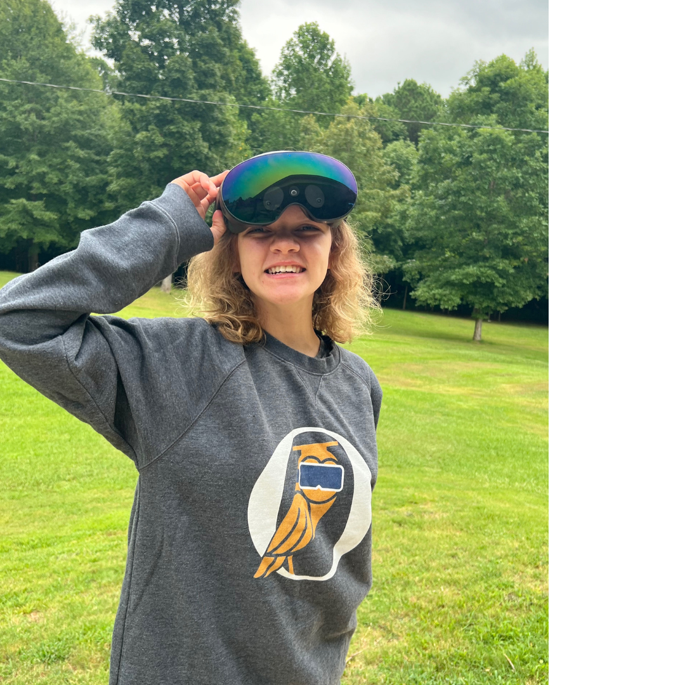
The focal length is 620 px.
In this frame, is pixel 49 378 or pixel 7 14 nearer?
pixel 49 378

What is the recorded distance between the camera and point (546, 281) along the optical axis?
26.8m

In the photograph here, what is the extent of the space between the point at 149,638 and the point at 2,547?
4.07 m

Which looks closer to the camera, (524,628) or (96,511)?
(524,628)

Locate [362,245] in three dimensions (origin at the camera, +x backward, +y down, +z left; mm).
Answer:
(-2297, -359, -74)

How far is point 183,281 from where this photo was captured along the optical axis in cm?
232

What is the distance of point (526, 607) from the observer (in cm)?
381

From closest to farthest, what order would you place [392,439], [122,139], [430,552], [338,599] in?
[338,599], [430,552], [392,439], [122,139]

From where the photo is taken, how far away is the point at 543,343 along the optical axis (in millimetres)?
27188

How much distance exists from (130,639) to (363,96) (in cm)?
4860

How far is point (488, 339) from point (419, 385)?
14183 millimetres

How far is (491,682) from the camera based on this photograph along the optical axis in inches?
121

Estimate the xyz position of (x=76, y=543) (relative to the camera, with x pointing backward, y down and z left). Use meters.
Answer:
(-4.71, 1.53, 2.03)

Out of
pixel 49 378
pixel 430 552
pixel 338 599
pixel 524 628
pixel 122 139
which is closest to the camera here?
pixel 49 378

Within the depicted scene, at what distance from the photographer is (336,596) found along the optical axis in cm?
150

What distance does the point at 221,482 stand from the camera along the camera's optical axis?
4.35 ft

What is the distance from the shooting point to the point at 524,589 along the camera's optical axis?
4.08 metres

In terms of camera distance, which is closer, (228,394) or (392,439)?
(228,394)

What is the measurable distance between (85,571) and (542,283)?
79.6 feet

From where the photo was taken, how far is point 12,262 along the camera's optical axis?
99.3ft

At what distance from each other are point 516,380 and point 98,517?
11.5 metres

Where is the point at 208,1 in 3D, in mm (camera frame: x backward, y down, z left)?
(-29906, -16469, 6480)

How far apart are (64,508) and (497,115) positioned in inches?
1063
